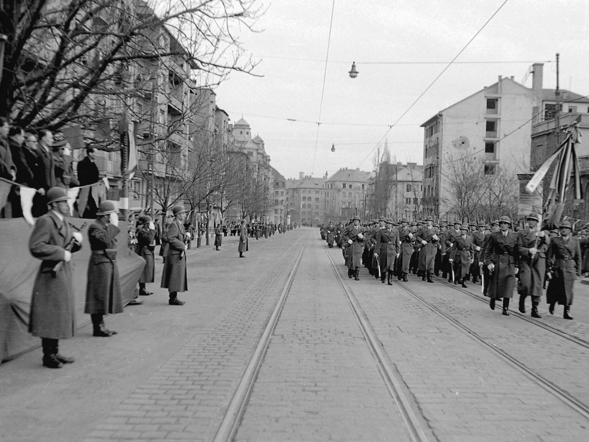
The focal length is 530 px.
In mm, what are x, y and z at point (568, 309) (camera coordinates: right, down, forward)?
(5406, 1750, 10329)

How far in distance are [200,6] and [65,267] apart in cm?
550

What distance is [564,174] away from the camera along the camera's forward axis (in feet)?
39.4

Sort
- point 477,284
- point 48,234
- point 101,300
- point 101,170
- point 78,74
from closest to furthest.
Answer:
1. point 48,234
2. point 101,300
3. point 78,74
4. point 477,284
5. point 101,170

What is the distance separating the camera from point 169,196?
95.7ft

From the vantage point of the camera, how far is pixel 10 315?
6.36m

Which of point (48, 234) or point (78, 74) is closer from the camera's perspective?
point (48, 234)

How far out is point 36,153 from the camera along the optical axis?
9104 mm

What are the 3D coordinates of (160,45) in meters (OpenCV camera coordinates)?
(-2.90, -3.79, 11.55)

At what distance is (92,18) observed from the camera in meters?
10.0

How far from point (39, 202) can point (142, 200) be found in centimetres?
3203

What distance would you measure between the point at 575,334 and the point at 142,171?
19483mm

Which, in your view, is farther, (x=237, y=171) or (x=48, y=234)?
(x=237, y=171)

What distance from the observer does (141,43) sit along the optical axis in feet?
37.3

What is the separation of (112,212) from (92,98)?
21.0 ft

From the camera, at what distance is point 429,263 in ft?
56.1

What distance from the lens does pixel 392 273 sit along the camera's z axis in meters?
16.4

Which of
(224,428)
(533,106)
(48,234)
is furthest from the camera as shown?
(533,106)

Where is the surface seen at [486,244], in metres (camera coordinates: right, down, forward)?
(4.14, 0.50, 11.31)

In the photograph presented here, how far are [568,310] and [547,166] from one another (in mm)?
3286

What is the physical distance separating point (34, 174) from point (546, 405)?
27.3 feet

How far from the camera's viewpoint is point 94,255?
805 cm

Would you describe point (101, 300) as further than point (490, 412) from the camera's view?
Yes
